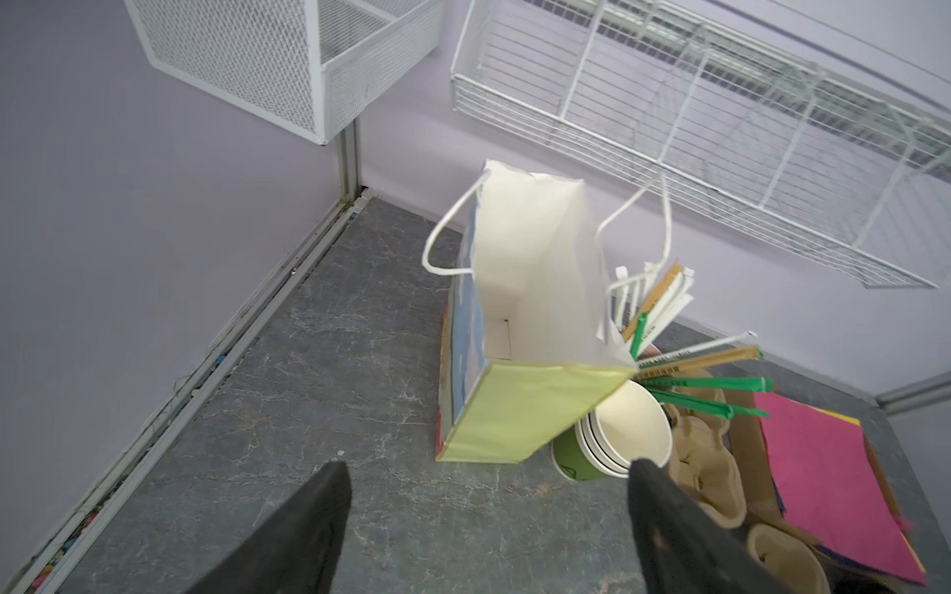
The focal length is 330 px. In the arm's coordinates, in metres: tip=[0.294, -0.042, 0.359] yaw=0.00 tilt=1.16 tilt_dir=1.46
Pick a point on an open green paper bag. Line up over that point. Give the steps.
Open green paper bag: pixel (519, 308)
Spot straight below the gripper: (392, 559)
Gap right in the picture ≈ 0.141 m
Gap up in the picture ≈ 0.286 m
Picture right, in the arm's axes = (cos(yaw), sin(yaw)) = (cos(0.00), sin(0.00)) = (1.000, 0.000)
Picture up, in the arm's axes = (-sin(yaw), cos(yaw)) = (0.000, 1.000)
Move = gap right × picture right + gap up × picture up = 0.141 × (1.000, 0.000) + 0.286 × (0.000, 1.000) = (0.141, 0.286) m
New position = tip + move = (0.294, -0.042) + (0.141, 0.286) = (0.435, 0.244) m
Length of the move = √(0.141² + 0.286²) = 0.319 m
Lined up before the move (within 0.02 m)? 0.319 ≥ 0.02, so no
